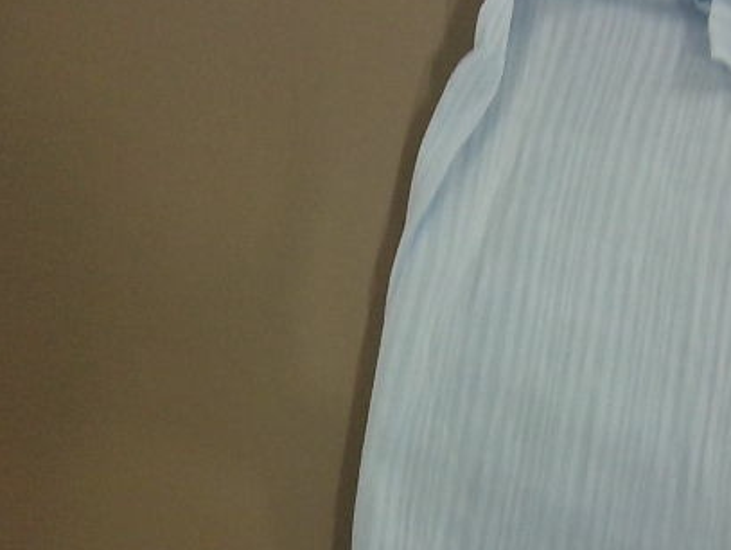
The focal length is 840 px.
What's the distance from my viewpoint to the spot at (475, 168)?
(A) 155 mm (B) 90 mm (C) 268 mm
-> C
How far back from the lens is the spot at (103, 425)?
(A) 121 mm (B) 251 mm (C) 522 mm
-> B
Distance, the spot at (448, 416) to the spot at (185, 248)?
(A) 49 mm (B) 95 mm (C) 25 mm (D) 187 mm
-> B
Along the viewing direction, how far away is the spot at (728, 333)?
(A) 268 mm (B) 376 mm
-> A
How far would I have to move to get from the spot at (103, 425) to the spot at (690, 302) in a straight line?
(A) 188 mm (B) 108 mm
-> A
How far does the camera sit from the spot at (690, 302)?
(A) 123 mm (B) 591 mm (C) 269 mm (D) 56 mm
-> C
